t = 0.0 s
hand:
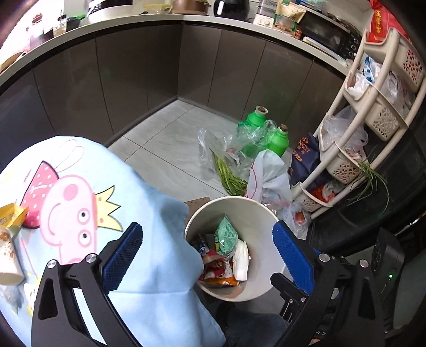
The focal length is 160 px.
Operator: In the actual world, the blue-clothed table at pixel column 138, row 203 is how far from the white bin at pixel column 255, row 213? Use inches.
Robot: 9.7 inches
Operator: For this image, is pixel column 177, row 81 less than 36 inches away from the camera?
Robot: No
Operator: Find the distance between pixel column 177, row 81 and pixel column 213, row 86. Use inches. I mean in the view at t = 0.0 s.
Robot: 13.7 inches
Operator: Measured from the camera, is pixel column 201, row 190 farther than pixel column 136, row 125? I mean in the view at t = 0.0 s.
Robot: No
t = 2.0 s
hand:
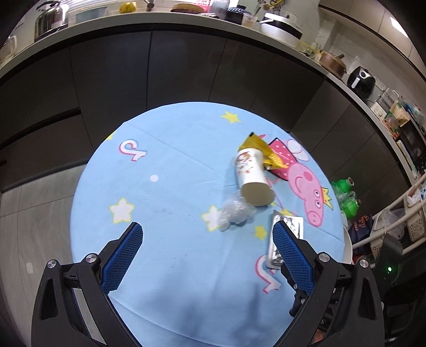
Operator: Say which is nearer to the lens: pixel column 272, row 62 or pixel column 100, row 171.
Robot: Pixel column 100, row 171
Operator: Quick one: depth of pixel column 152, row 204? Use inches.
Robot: 9.0 inches
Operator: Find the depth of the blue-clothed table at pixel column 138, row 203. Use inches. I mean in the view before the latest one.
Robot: 7.1 inches
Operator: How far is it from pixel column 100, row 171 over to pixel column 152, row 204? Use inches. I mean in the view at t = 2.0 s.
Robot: 4.5 inches
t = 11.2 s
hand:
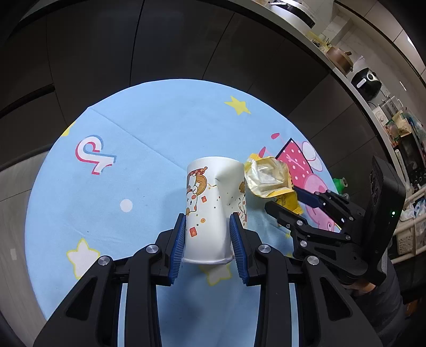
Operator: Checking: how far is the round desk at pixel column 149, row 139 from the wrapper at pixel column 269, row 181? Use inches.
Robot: 6.0 inches
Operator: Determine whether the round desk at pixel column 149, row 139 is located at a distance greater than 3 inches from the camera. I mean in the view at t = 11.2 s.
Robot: Yes
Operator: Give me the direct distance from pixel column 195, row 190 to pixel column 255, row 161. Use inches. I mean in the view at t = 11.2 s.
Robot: 3.8 inches
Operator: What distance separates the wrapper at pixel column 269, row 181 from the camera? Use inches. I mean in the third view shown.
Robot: 7.2 inches
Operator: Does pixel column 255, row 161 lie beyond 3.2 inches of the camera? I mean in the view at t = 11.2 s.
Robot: Yes
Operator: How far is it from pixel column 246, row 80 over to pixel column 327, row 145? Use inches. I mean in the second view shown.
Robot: 37.6 inches
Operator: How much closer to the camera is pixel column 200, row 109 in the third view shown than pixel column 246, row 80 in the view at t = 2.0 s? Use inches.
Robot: 22.3 inches
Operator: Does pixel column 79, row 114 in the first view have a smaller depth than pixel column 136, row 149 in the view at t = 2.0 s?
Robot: No
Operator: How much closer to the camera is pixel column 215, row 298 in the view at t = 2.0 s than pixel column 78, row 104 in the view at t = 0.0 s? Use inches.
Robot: 15.4 inches
